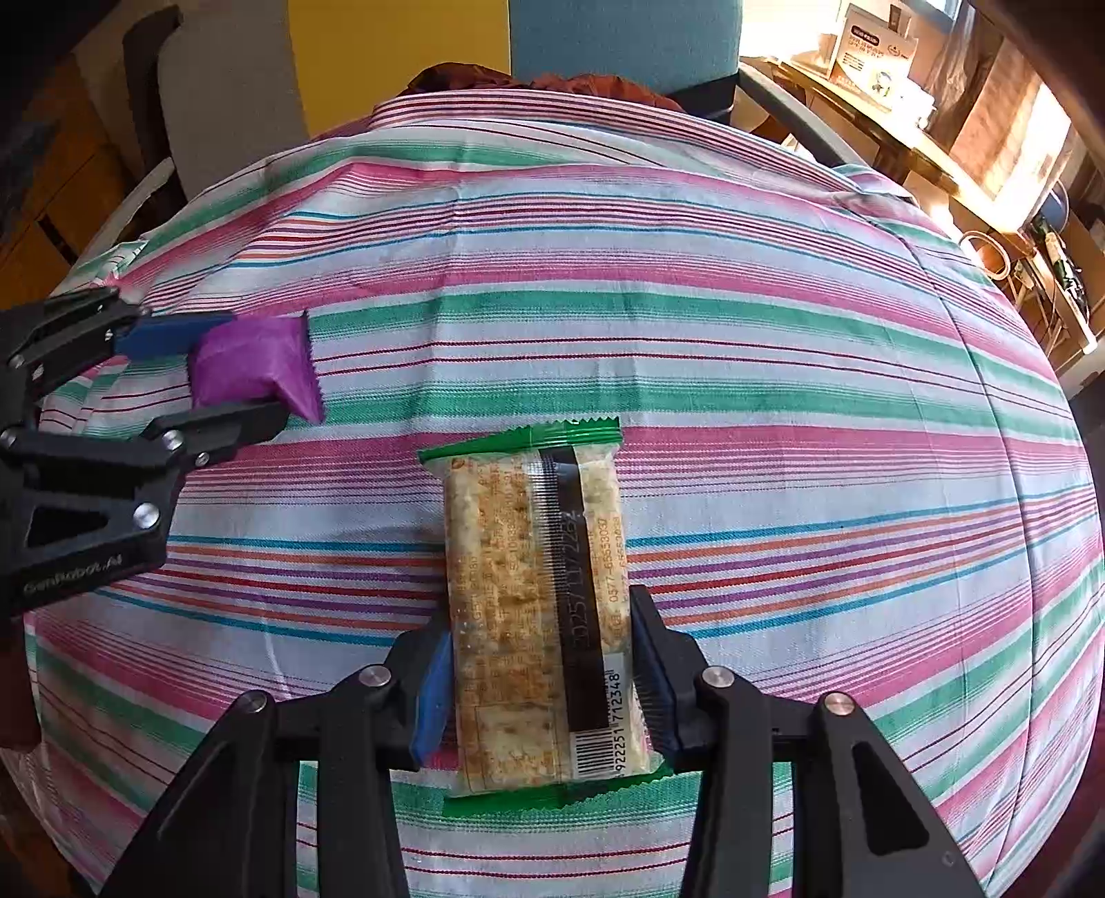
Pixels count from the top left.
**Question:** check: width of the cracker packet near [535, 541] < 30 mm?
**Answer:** No.

